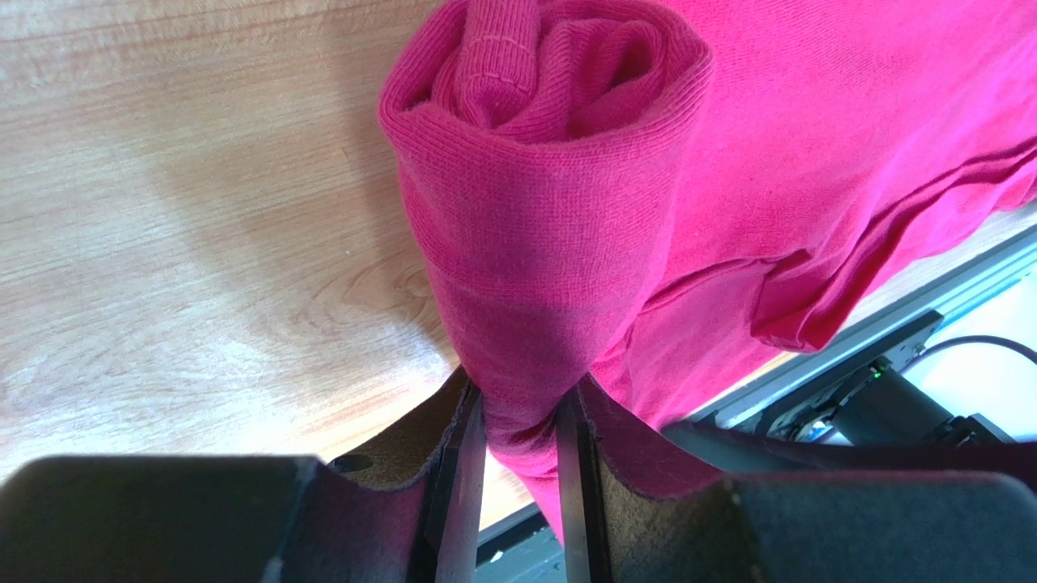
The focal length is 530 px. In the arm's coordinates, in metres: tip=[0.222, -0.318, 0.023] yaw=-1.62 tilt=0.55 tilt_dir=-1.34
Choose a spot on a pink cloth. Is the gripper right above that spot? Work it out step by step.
Pink cloth: at (800, 168)
Going straight down, the gripper lands at: (501, 334)
Error right in the image ≈ 0.102 m
Error up in the image ≈ 0.033 m
Image right, in the arm's axes = (cos(yaw), sin(yaw)) = (cos(-1.62), sin(-1.62)) = (-0.049, -0.999)
Image up, in the arm's axes = (-sin(yaw), cos(yaw)) = (0.999, -0.049)
Move = error right * image right + error up * image up = 0.102 * (-0.049, -0.999) + 0.033 * (0.999, -0.049) = (0.028, -0.104) m
New position = tip + move = (0.222, -0.318) + (0.028, -0.104) = (0.250, -0.422) m
Distance to move = sqrt(0.028^2 + (-0.104)^2) = 0.108 m
Lined up (within 0.02 m)? 0.108 >= 0.02, so no
